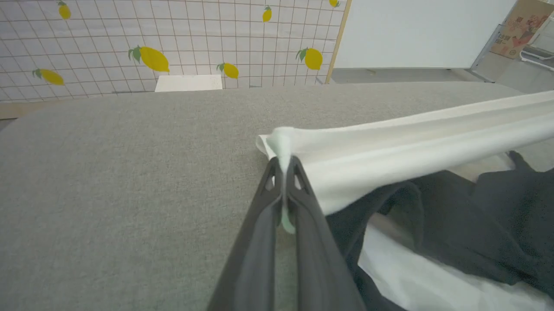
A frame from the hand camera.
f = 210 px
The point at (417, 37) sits 111.3 cm from the camera.
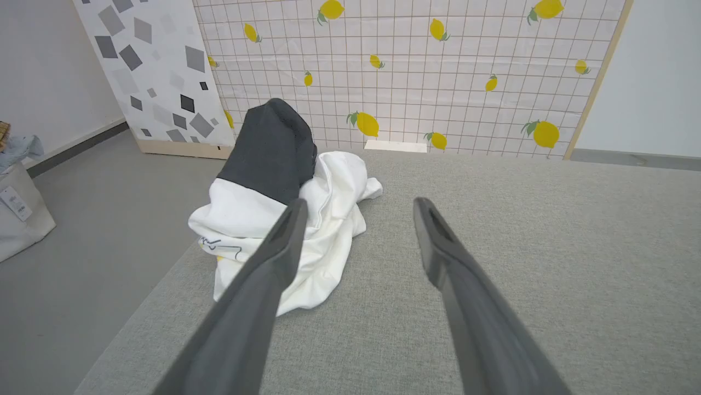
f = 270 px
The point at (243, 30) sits 89.5 cm from the camera.
